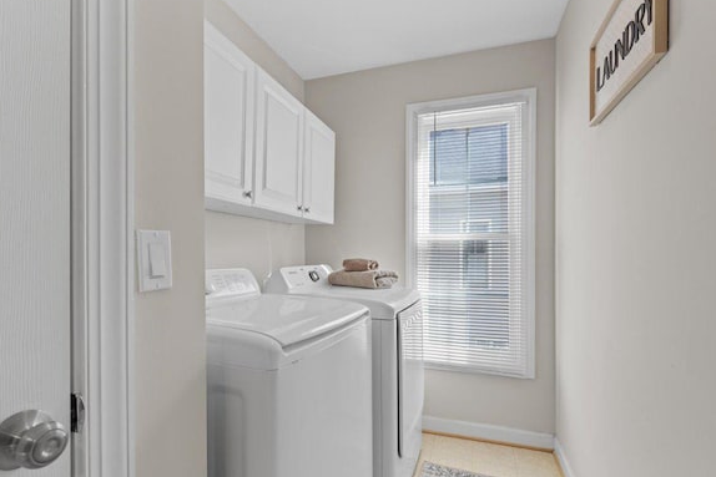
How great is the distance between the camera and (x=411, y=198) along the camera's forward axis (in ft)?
9.12

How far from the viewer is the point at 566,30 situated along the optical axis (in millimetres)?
2218

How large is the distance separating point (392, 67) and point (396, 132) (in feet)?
1.55

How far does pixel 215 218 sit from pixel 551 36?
7.60 ft

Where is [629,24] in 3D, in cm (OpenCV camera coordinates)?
(84, -66, 125)

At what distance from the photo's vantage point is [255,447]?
39.1 inches

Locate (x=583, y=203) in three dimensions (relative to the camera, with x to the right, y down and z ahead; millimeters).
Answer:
(1043, -160, 1854)

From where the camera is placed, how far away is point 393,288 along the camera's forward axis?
236 cm

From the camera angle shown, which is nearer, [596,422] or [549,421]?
[596,422]

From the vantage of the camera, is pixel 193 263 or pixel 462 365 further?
pixel 462 365

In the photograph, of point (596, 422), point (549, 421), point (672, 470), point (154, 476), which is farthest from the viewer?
point (549, 421)

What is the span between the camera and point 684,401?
97 centimetres

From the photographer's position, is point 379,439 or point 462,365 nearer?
point 379,439

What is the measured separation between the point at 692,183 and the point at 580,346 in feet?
3.87

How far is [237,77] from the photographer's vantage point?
1.71m

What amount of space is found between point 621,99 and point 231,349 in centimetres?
148

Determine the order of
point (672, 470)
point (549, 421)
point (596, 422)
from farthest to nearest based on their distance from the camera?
point (549, 421)
point (596, 422)
point (672, 470)

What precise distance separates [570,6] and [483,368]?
2.16 meters

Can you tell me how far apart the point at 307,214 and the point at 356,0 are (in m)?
1.20

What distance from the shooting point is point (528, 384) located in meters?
2.53

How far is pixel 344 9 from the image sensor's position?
2.22 meters

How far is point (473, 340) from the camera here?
2646 millimetres

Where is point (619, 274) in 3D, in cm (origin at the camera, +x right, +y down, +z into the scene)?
(91, 13, 139)
